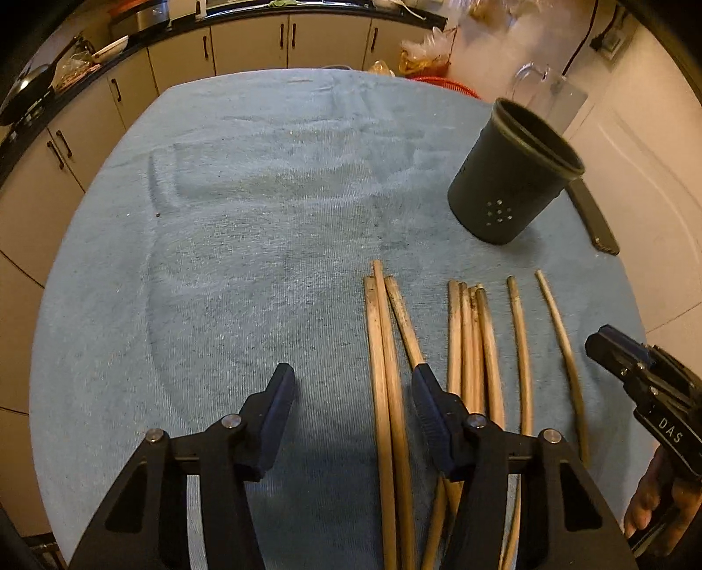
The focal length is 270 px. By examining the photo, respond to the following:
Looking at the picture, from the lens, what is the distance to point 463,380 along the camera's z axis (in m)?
0.15

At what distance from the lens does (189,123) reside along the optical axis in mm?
218

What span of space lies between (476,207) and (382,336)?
12.4cm

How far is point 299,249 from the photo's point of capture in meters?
0.17

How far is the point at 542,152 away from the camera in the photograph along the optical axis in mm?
113

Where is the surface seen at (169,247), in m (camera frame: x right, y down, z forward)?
(-0.129, -0.038, 0.157)

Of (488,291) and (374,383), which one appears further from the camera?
(488,291)

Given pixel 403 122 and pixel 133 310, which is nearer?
pixel 133 310

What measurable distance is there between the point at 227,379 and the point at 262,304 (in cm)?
4.8

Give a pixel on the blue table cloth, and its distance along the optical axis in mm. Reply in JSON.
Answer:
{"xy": [246, 246], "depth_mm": 165}

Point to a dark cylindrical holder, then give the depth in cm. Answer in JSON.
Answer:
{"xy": [509, 180], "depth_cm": 14.5}

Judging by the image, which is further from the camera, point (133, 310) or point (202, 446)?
point (133, 310)

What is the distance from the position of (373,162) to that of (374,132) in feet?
0.18

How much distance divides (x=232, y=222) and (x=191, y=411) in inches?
5.00

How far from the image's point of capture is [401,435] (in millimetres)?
129

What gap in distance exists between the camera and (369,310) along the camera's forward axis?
0.16 meters

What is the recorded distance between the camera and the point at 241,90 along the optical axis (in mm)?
258

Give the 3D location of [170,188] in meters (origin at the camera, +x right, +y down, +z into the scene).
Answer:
(-0.154, -0.096, 0.177)

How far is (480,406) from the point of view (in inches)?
5.56
